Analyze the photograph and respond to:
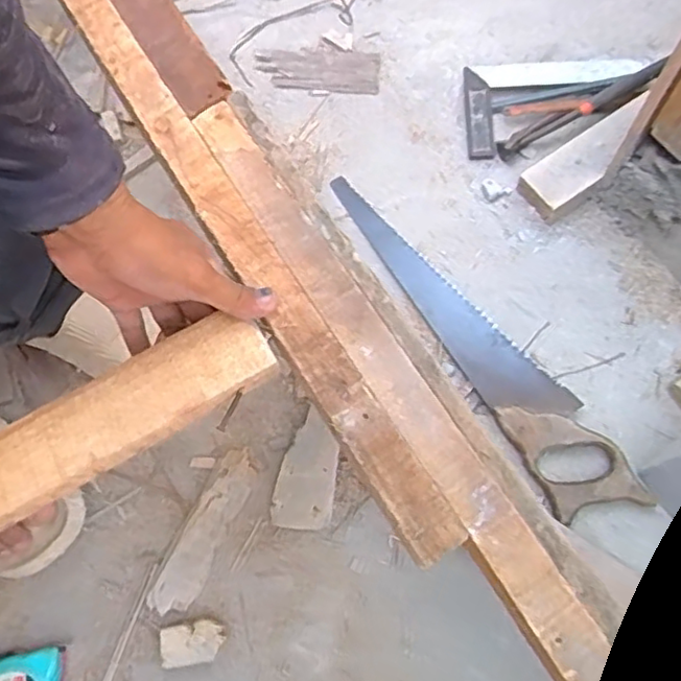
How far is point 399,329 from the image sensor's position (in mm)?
465

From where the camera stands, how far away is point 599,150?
72.8cm

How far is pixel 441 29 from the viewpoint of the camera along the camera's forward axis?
2.757 ft

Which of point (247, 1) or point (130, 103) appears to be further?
point (247, 1)

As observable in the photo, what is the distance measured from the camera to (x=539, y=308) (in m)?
0.724

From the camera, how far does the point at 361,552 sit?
25.81 inches

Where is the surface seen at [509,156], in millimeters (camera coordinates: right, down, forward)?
(197, -215, 773)

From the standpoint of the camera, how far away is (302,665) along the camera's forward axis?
0.625m

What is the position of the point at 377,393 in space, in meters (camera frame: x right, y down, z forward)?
(0.025, 0.036, 0.451)

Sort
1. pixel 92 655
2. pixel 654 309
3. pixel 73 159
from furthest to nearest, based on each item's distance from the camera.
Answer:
pixel 654 309 → pixel 92 655 → pixel 73 159

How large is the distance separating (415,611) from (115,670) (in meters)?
0.290

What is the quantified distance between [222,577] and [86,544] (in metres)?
0.143

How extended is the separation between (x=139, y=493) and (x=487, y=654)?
373 millimetres

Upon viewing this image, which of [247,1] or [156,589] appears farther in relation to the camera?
[247,1]

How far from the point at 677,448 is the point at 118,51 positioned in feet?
2.107

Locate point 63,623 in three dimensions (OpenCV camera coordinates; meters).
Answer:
(-0.268, 0.273, 0.640)

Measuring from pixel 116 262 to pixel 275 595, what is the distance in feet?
1.280

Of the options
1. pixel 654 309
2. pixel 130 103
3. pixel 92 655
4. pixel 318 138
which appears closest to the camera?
pixel 130 103

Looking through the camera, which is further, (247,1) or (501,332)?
(247,1)

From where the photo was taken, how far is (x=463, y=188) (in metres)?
0.771

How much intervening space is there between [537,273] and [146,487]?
479 mm

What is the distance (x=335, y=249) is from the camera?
1.598ft

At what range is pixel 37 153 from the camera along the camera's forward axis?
344 millimetres
